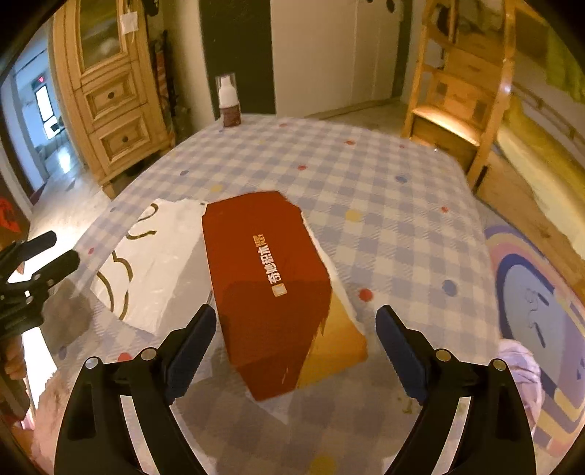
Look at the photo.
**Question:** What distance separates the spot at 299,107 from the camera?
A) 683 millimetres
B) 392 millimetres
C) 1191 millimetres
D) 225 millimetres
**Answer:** C) 1191 millimetres

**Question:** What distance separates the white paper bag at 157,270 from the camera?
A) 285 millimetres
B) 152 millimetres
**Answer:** B) 152 millimetres

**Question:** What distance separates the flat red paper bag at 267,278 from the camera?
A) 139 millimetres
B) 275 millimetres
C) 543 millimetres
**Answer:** A) 139 millimetres

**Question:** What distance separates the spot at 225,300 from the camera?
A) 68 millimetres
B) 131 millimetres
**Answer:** B) 131 millimetres

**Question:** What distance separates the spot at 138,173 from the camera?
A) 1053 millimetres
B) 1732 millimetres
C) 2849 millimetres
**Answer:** A) 1053 millimetres

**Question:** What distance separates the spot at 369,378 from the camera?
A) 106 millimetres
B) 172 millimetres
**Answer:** A) 106 millimetres

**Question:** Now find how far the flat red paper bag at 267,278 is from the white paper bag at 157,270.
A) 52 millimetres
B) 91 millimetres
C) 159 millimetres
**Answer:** B) 91 millimetres

